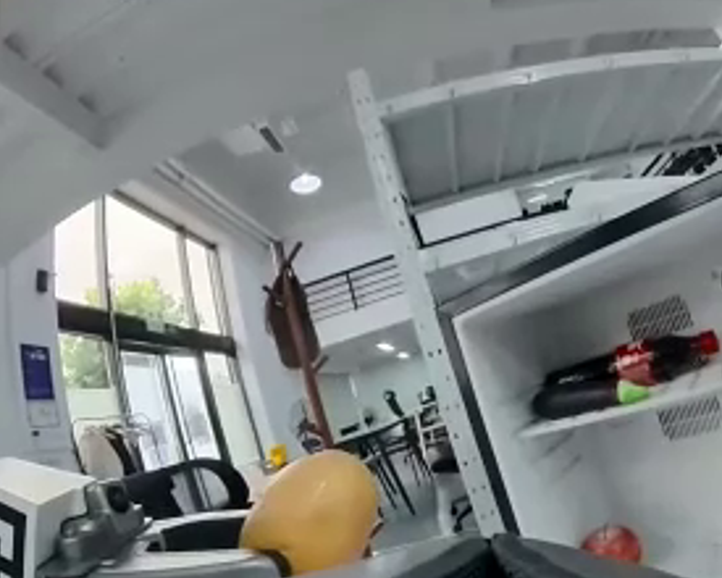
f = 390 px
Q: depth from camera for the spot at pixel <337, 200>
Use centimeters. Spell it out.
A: six hundred eighty centimetres
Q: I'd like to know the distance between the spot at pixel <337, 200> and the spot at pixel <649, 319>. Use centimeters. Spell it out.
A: six hundred fifty-nine centimetres
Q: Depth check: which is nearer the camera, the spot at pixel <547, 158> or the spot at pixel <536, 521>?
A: the spot at pixel <536, 521>
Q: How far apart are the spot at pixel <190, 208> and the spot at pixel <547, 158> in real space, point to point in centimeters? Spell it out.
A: five hundred fifty-one centimetres
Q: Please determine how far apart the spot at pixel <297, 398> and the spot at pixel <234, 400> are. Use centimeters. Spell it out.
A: one hundred four centimetres
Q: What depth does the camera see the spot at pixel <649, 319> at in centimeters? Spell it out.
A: forty-four centimetres
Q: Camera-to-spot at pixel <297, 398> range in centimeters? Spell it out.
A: six hundred thirty-nine centimetres
